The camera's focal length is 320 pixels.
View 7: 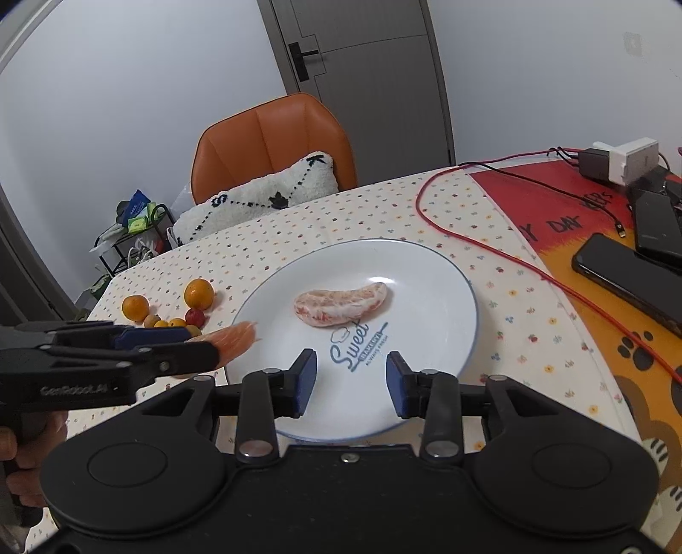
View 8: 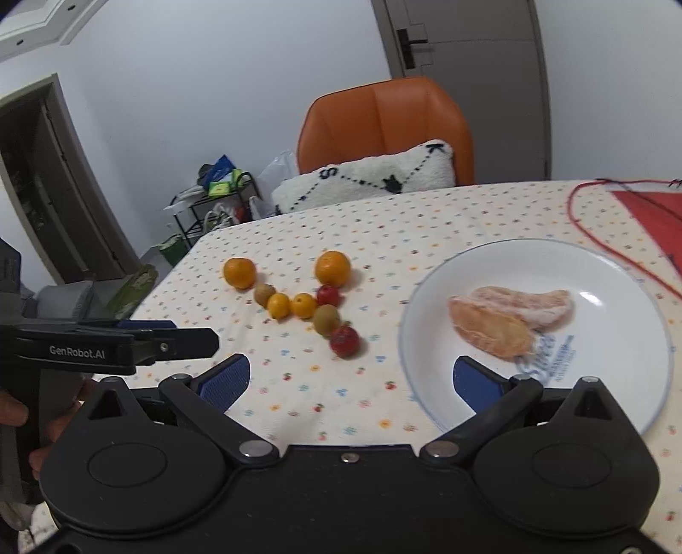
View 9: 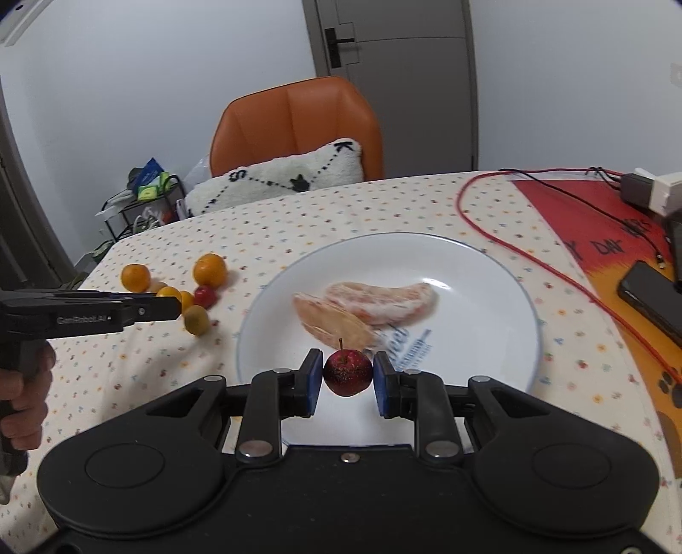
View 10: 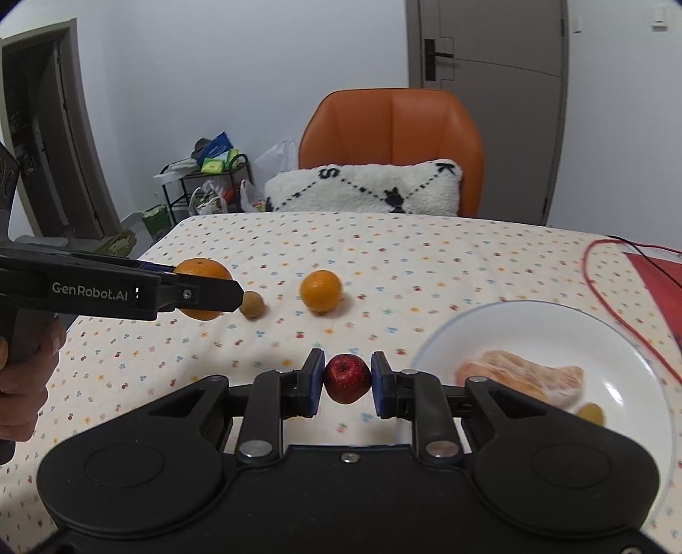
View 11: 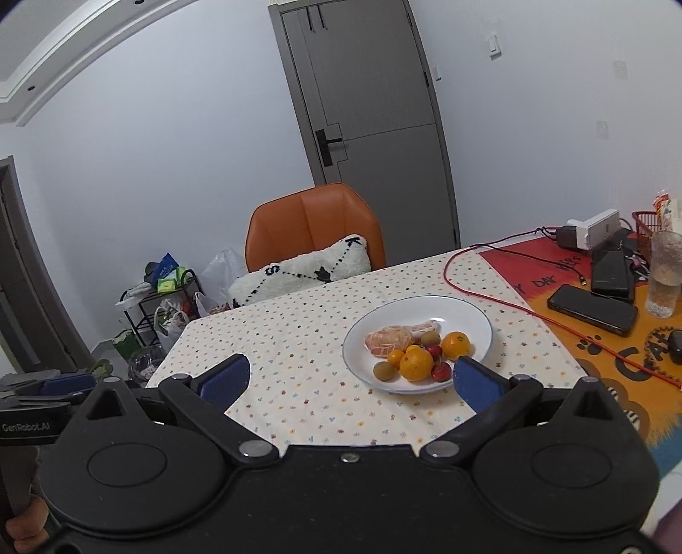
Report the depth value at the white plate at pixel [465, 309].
Relative to the camera, the white plate at pixel [465, 309] sits at a depth of 18.1 in.

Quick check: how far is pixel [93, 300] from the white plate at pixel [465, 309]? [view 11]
Measured point to point, pixel [93, 300] and the white plate at pixel [465, 309] are 117.7 in apart.

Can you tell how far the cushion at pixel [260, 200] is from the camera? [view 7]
The cushion at pixel [260, 200] appears at a camera distance of 32.1 in.

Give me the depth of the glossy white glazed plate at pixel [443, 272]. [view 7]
The z-distance from the camera to the glossy white glazed plate at pixel [443, 272] is 10.5 in.

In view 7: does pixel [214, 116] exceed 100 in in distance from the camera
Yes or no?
No.

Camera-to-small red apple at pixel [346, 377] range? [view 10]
Looking through the camera, the small red apple at pixel [346, 377] is about 4.6 in away.

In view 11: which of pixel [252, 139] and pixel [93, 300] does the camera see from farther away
Measured from the camera, the farther of pixel [252, 139] and pixel [93, 300] is pixel [93, 300].

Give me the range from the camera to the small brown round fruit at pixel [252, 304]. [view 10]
The small brown round fruit at pixel [252, 304] lies at roughly 11.3 in from the camera.

